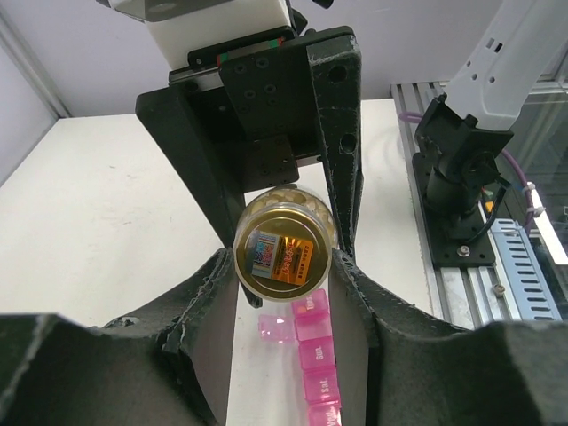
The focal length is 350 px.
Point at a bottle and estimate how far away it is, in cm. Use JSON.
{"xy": [287, 232], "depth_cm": 13.7}
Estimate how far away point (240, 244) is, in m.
0.14
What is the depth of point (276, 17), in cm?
14.8
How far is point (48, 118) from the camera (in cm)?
74.6
